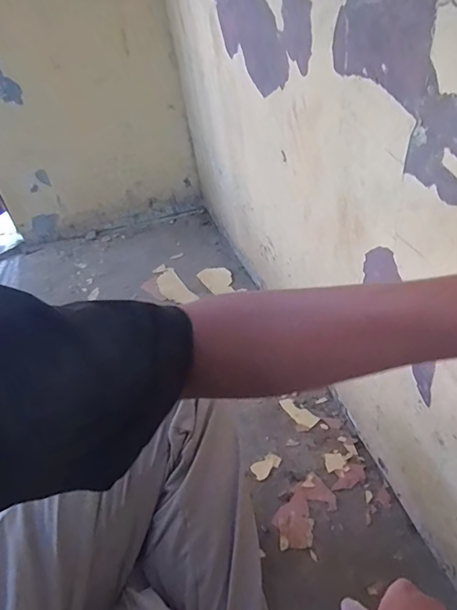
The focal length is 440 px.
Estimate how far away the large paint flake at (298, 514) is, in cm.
69.7
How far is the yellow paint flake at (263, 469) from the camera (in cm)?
76.2
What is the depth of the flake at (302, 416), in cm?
84.1
